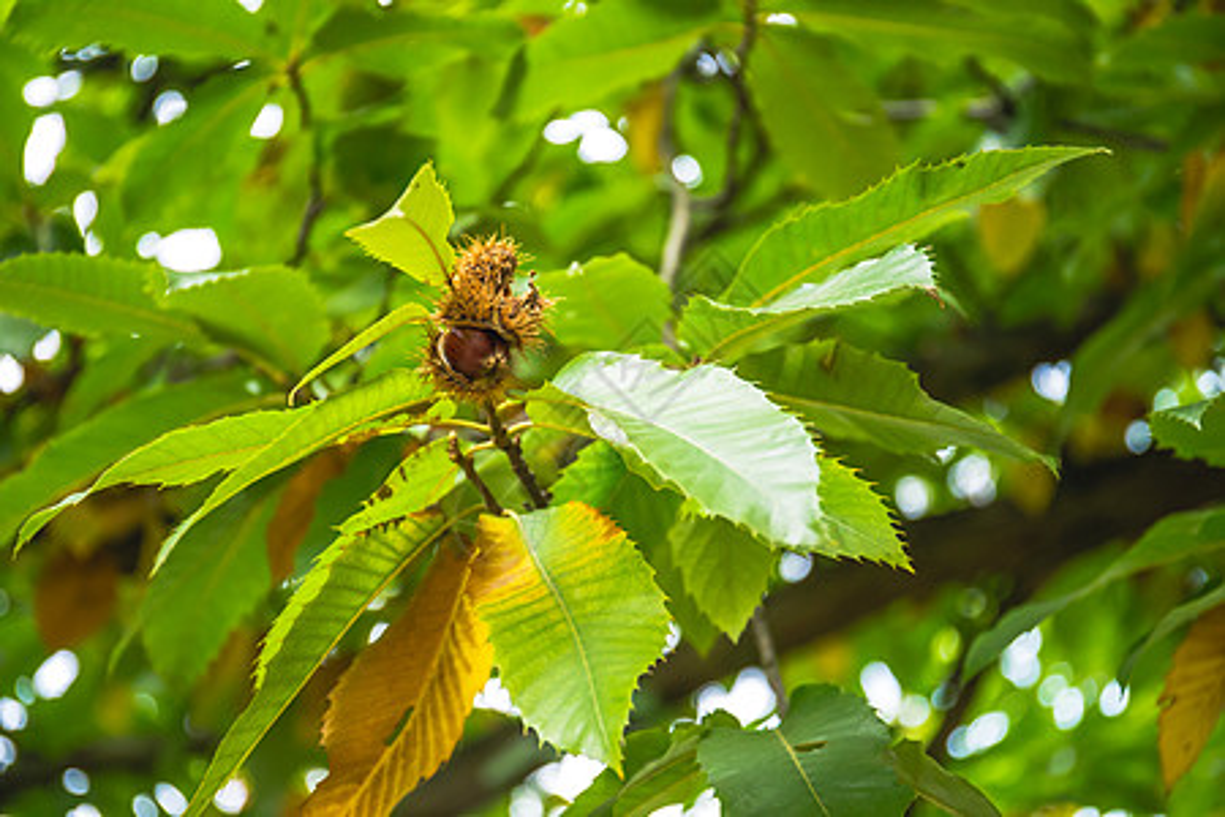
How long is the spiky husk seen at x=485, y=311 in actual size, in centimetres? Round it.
Around 5 centimetres
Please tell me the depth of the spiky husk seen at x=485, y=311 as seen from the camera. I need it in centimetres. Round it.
Around 60 centimetres
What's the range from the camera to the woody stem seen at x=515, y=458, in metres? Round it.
Around 0.65 metres
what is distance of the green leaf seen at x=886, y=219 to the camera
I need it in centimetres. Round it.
Around 63 centimetres
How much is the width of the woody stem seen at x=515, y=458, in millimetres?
Around 4 millimetres
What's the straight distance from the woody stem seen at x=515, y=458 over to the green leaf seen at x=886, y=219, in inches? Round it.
Around 6 inches
